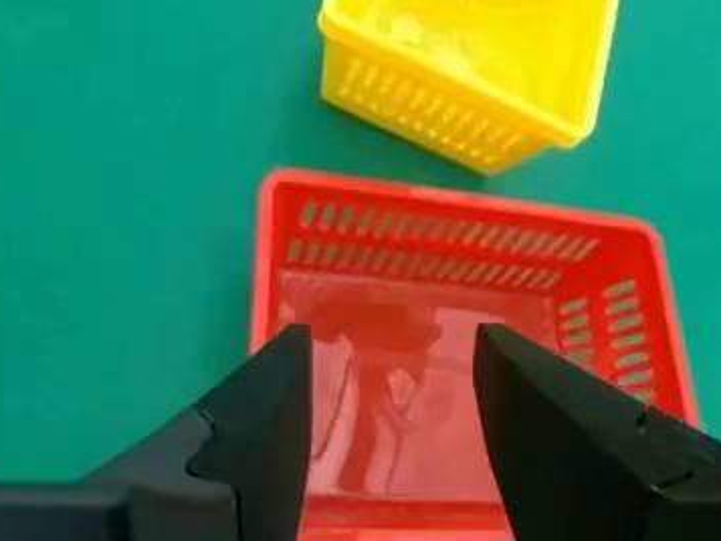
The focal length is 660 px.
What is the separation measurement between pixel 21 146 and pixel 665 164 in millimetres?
306

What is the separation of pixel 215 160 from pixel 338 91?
6.0cm

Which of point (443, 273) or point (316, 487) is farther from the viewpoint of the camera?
point (443, 273)

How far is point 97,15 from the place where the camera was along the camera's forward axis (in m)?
0.274

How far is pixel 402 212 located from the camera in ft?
0.753

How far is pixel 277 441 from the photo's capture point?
72 millimetres

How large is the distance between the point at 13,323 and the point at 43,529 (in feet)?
0.703

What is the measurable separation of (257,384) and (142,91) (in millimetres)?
222

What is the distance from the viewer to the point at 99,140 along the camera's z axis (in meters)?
0.255

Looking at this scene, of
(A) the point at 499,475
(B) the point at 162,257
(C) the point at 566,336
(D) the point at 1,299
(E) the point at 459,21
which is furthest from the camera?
(E) the point at 459,21

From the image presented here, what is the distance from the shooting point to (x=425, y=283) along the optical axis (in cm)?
27.1

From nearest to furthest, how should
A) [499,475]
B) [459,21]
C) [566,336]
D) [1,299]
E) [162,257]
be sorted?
[499,475]
[1,299]
[162,257]
[566,336]
[459,21]

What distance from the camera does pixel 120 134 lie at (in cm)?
25.8

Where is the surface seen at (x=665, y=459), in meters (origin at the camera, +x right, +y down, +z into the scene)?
(0.029, 0.018, 0.065)

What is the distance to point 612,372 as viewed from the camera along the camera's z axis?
0.252 metres

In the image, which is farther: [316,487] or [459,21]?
[459,21]

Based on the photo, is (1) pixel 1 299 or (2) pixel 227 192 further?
(2) pixel 227 192

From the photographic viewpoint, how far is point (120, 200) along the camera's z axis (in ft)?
0.817

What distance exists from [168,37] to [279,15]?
5.5 centimetres

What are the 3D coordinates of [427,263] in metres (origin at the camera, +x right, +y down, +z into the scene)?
(0.026, -0.003, 0.258)

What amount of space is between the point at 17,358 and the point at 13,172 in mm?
72

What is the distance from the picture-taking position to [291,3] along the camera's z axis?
0.308 meters

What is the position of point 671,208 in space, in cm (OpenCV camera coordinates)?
(15.5, -3.1, 33.3)
